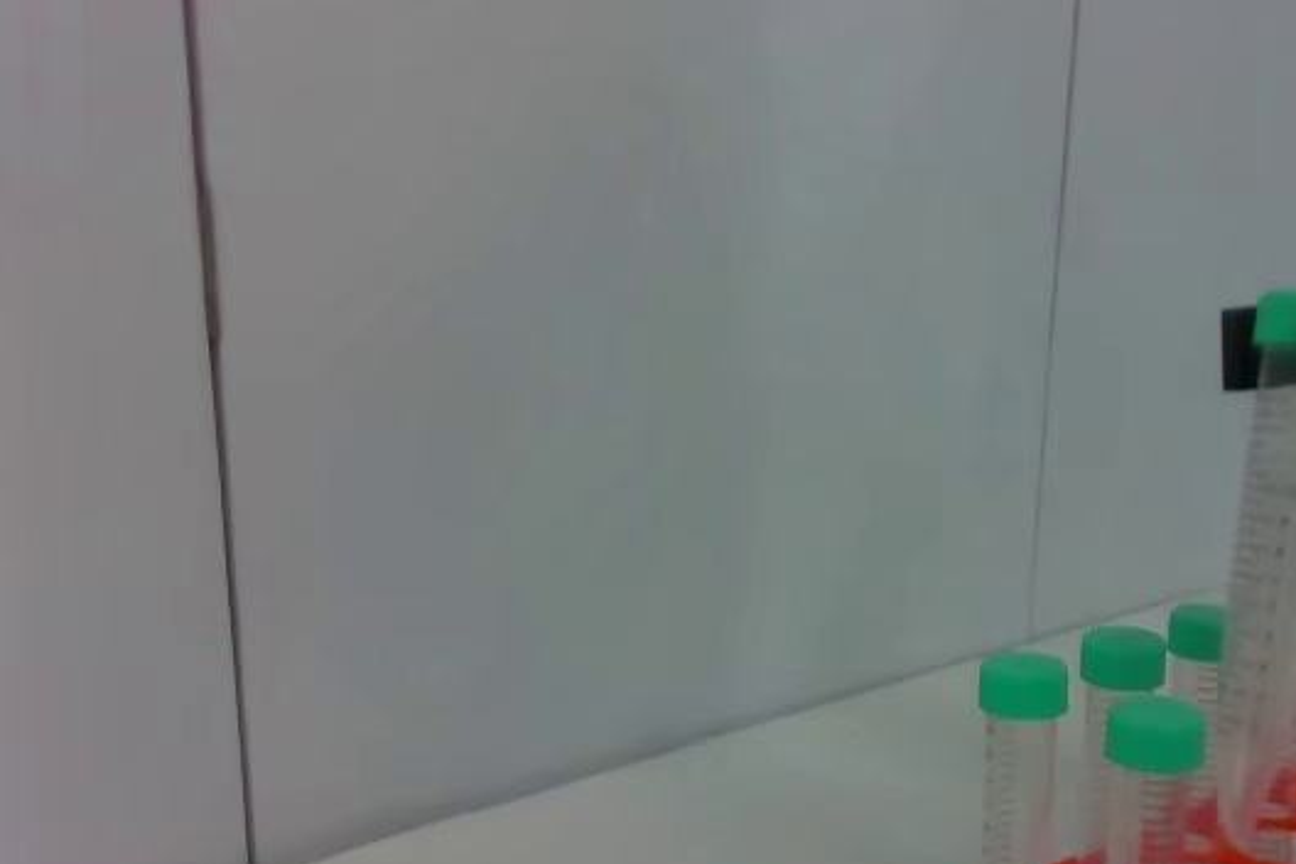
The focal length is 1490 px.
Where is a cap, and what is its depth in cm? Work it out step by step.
Position in the image: (1154, 732)
Endpoints: (1108, 736), (1203, 736)
Apparent span = 1203 − 1108 = 95 px
Actual span ≈ 2.0 cm
Depth = focal length × actual span ÷ apparent span = 1490 × 2.0 ÷ 95 = 31.4 cm
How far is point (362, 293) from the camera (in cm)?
48.1
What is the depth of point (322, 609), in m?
0.497
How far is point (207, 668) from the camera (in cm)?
47.7
